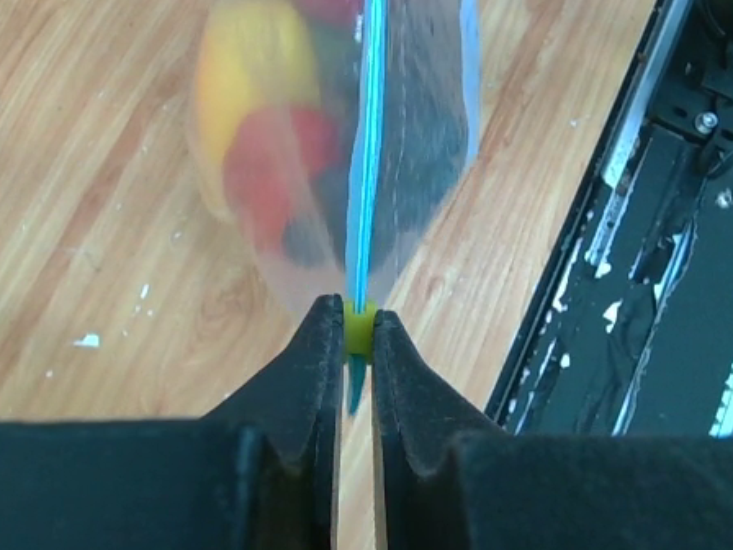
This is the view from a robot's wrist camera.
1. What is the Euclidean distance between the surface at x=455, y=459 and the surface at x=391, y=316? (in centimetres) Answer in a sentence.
The straight-line distance between the surface at x=455, y=459 and the surface at x=391, y=316 is 10.1 centimeters.
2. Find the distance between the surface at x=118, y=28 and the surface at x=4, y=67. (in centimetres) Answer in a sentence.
From the surface at x=118, y=28 to the surface at x=4, y=67 it is 7.5 centimeters.
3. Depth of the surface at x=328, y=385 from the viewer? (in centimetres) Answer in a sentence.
The distance between the camera and the surface at x=328, y=385 comes out to 9.7 centimeters.
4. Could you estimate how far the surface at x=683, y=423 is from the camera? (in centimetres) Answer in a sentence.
The distance between the camera and the surface at x=683, y=423 comes out to 38.5 centimeters.
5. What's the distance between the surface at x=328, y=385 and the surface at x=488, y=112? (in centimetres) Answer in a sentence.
The distance of the surface at x=328, y=385 from the surface at x=488, y=112 is about 34.4 centimeters.
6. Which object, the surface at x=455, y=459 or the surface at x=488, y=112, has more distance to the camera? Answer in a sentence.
As for the surface at x=455, y=459 and the surface at x=488, y=112, the farther away is the surface at x=488, y=112.
